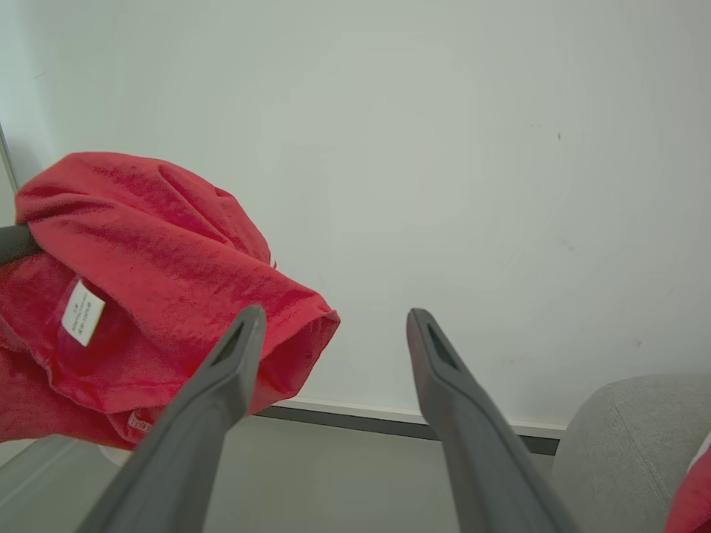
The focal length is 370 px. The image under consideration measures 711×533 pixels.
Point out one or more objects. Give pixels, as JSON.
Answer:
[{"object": "held garment", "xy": [164, 281]}]

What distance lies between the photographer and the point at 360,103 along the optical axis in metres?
0.604

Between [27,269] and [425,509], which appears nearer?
[27,269]

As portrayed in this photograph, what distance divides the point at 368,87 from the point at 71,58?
0.619 metres

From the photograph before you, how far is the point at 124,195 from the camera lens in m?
0.189

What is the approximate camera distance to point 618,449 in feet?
1.096

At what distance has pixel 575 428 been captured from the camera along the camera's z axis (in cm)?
42.0

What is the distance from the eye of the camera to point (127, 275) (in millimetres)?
167

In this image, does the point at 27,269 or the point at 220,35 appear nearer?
the point at 27,269

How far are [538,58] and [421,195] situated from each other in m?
0.245

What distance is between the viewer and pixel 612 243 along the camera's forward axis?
1.861ft

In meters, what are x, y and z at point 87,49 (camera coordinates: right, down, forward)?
(-0.527, -0.427, 0.696)

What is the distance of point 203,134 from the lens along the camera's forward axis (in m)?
0.692

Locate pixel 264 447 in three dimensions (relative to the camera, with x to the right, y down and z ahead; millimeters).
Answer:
(-208, 414, 783)

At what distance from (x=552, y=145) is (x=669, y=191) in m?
0.177

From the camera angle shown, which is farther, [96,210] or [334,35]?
[334,35]

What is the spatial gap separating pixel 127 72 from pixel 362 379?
770 mm

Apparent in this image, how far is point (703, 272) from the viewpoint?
1.785 feet
